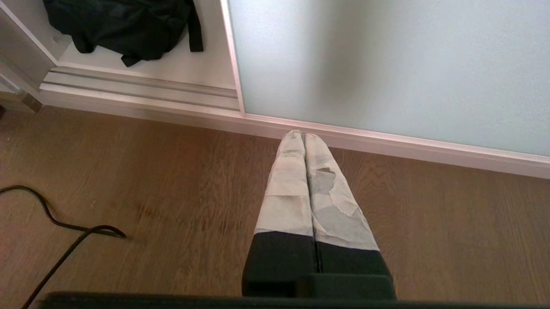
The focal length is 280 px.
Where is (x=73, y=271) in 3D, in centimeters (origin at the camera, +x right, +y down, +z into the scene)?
(-46.6, 26.1, 62.1)

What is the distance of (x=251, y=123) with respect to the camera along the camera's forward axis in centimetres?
74.7

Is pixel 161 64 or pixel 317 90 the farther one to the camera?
pixel 161 64

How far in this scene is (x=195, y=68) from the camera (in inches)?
31.45

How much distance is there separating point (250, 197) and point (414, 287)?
42.9cm

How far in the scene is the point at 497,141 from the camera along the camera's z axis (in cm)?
68.5

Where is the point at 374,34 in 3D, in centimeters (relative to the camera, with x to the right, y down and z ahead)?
(16.5, -21.0, 46.8)

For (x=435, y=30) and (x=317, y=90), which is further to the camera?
(x=317, y=90)

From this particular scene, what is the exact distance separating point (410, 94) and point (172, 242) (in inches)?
24.98

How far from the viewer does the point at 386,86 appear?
22.56 inches

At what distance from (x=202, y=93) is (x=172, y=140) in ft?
0.51

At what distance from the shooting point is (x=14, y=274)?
616mm

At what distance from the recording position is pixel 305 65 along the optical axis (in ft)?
1.82

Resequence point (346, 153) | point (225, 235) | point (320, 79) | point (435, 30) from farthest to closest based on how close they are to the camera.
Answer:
point (346, 153), point (225, 235), point (320, 79), point (435, 30)

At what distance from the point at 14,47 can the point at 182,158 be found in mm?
500

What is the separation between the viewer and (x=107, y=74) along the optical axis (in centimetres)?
78.8

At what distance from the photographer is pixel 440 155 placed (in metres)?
0.73

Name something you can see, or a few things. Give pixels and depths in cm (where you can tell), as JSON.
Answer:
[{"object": "brown wooden floor", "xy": [150, 193], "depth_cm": 70.3}, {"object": "thin black cable", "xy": [64, 225]}]
